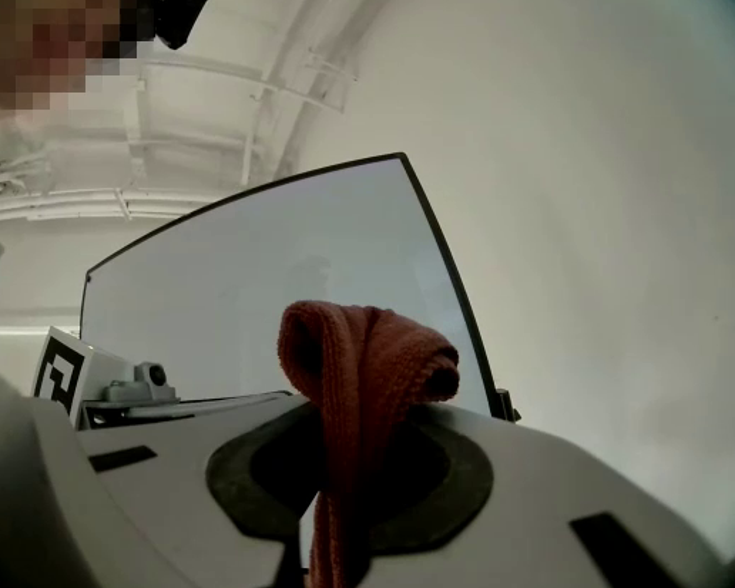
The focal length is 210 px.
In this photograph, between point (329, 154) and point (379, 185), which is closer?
point (379, 185)

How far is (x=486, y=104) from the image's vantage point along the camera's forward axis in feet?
1.95

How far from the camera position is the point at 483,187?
0.67m

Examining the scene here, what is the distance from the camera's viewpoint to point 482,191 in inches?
26.75

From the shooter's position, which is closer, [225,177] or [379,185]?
[379,185]

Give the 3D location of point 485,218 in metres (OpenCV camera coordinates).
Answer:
(0.414, -0.261, 0.684)

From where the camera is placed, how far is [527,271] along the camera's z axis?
58.9 cm

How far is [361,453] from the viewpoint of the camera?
7.1cm

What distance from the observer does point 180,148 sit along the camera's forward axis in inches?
64.81

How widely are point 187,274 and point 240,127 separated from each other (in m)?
2.39

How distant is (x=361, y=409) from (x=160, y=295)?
0.62 m

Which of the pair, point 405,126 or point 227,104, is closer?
point 405,126

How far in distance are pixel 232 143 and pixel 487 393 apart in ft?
9.83

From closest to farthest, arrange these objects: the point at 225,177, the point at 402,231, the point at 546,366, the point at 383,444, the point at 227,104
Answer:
the point at 383,444 → the point at 402,231 → the point at 546,366 → the point at 227,104 → the point at 225,177

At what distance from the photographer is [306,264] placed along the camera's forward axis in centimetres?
41.8

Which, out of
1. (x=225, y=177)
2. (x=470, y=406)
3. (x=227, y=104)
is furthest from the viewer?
(x=225, y=177)

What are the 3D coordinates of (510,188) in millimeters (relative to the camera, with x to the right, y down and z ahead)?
(478, -342, 600)

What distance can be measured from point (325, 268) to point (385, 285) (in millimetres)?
122

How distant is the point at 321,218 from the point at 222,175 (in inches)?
101.93

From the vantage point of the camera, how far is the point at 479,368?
0.36 m

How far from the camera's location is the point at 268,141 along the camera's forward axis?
6.059ft

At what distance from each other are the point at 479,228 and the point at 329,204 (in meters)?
0.55

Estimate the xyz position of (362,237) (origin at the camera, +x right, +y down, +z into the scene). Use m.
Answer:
(-0.010, -0.117, 0.430)
